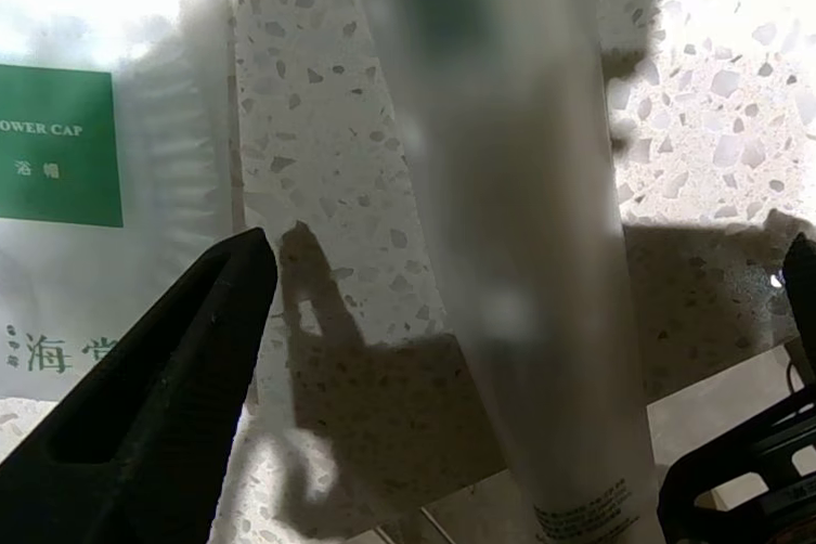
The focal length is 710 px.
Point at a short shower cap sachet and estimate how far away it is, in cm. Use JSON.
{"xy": [28, 143], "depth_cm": 12.8}
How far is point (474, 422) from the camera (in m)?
0.16
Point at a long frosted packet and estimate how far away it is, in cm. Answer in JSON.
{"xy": [517, 220], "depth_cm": 13.0}
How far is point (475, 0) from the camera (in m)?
0.12
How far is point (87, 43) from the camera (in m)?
0.12
